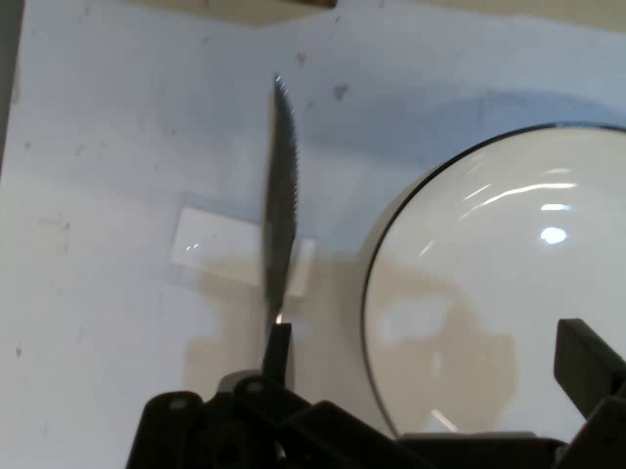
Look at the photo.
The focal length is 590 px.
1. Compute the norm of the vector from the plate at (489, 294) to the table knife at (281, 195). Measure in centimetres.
Just about 11.8 centimetres.
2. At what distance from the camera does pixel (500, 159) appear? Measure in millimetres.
Roughly 280 millimetres.
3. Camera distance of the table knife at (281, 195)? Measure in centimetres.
Close to 31.3 centimetres.
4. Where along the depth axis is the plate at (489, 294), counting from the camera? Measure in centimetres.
29.6 centimetres or so.
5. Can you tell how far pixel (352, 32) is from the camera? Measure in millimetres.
Maybe 311 millimetres.
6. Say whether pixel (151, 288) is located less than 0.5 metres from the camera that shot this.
yes
